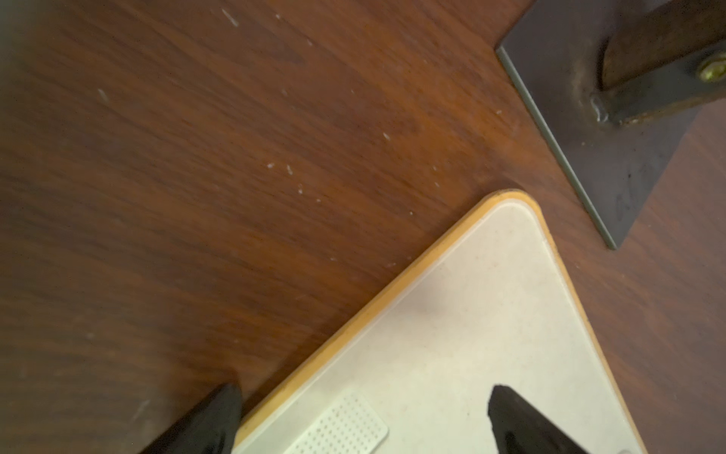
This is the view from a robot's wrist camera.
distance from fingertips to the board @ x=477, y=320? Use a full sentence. The Euclidean distance from the gripper fingertips to the board @ x=477, y=320 is 0.069 m.
